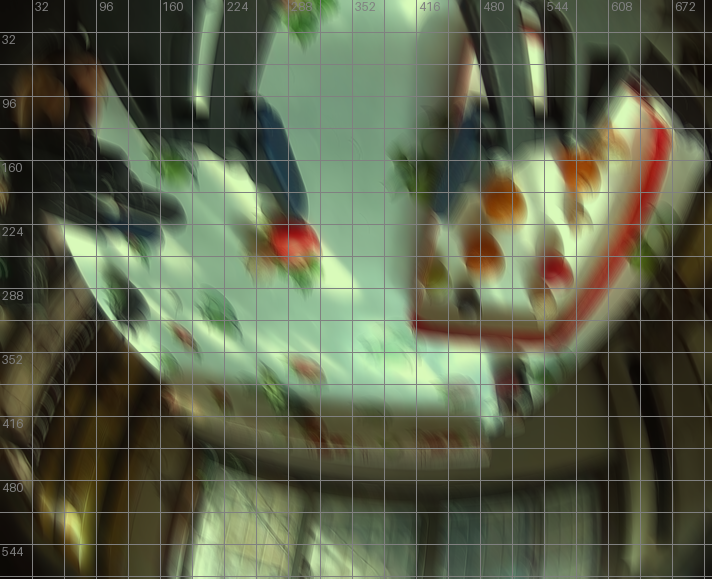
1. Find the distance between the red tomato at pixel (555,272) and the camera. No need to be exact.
224 mm
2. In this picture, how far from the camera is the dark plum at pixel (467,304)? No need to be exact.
271 mm
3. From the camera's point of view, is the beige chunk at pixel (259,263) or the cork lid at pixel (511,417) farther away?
the cork lid
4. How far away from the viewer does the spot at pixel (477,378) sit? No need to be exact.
415 mm
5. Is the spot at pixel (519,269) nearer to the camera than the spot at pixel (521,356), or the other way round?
the spot at pixel (519,269)
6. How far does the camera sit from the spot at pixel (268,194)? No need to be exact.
236 mm
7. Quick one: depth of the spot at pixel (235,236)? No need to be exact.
273 mm
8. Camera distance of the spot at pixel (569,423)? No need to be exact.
1253 mm
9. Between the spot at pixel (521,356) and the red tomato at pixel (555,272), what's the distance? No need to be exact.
192 mm
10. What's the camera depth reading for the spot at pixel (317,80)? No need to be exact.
162 mm
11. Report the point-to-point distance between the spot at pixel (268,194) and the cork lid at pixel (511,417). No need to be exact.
422 mm
